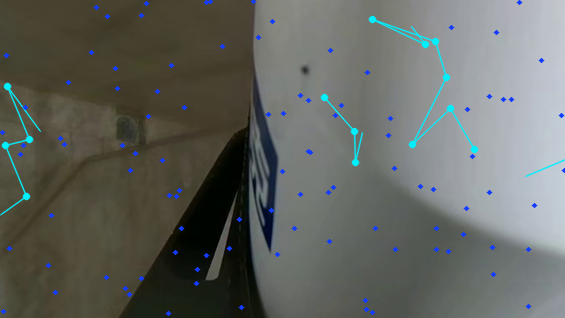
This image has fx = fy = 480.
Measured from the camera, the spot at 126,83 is 105.7 centimeters away.
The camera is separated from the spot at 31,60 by 87.9 centimeters.
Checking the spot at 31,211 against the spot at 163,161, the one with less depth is the spot at 31,211.
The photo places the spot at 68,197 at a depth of 105.2 centimeters.
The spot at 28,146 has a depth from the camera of 98.7 centimeters.
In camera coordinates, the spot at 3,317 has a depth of 88.6 centimeters.
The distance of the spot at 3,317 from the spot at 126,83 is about 51.3 centimeters.
